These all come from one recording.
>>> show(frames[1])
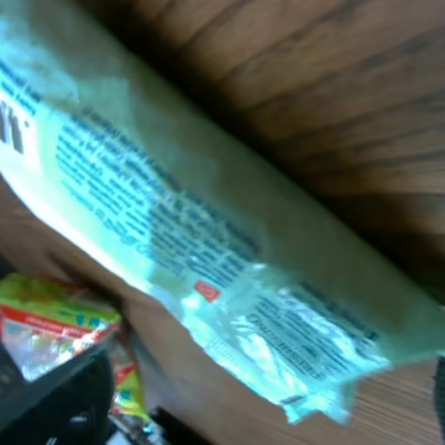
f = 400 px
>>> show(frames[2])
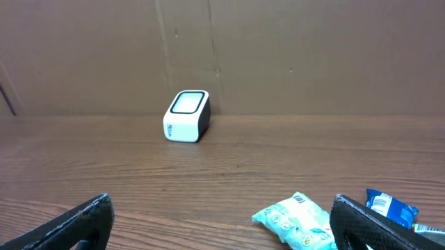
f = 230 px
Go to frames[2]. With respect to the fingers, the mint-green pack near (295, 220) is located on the right.
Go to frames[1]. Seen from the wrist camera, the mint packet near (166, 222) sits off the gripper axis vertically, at 1.6 inches up.
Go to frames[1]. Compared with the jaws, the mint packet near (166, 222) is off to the left.
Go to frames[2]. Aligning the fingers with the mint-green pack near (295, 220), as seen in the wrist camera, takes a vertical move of 5.4 inches down.
